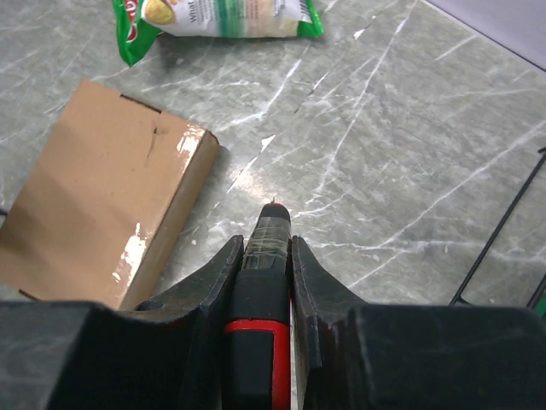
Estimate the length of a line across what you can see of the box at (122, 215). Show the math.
True size: about 19.0 cm
Opposite edges: (32, 172), (175, 240)
Size in the image = sqrt((175 - 32)^2 + (240 - 172)^2) = 158 px
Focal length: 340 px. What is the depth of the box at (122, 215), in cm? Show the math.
Distance = focal length * true size / size in the image = 340 * 19.0 / 158 = 40.9 cm
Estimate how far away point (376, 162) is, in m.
0.429
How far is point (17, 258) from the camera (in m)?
0.389
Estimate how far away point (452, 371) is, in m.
0.030
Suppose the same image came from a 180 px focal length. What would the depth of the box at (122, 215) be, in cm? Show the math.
Distance = focal length * true size / size in the image = 180 * 19.0 / 158 = 21.6 cm
